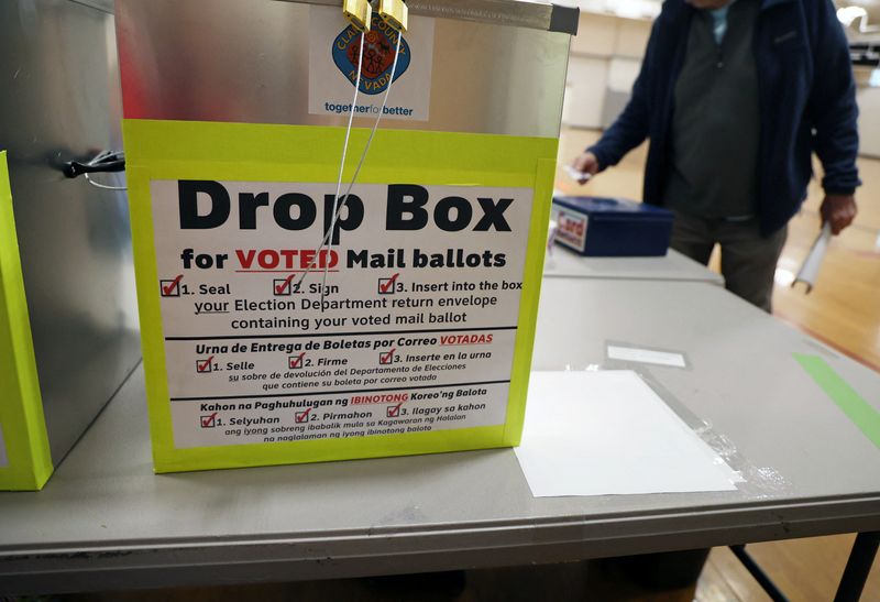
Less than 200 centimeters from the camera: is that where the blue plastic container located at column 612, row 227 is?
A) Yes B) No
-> A
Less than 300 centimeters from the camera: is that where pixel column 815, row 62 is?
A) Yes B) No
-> A
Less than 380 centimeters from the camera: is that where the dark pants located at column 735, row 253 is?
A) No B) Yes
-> B
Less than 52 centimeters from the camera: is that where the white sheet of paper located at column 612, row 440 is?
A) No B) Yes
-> A
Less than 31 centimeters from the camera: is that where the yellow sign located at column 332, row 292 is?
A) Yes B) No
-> B
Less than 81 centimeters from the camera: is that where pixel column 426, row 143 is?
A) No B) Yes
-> B
